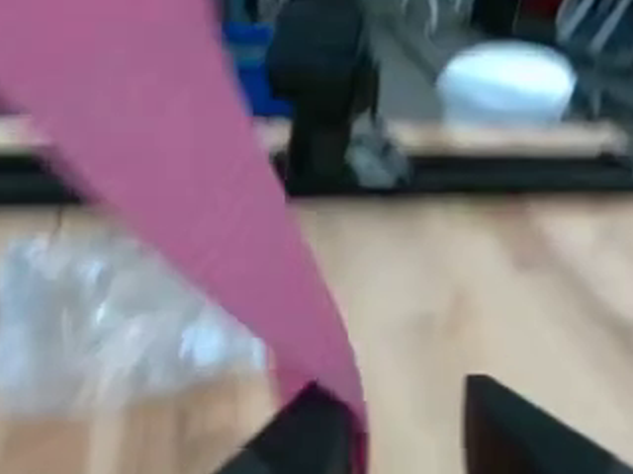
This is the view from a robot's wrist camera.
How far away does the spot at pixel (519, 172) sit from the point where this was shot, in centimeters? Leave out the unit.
62.8
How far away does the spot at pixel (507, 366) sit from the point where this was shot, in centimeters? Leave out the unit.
40.8
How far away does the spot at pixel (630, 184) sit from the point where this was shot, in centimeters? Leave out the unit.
63.5
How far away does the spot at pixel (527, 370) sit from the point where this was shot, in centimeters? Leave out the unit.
40.5
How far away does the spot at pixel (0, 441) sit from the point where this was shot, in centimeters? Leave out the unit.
33.3
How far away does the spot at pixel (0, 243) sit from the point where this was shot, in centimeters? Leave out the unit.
48.8
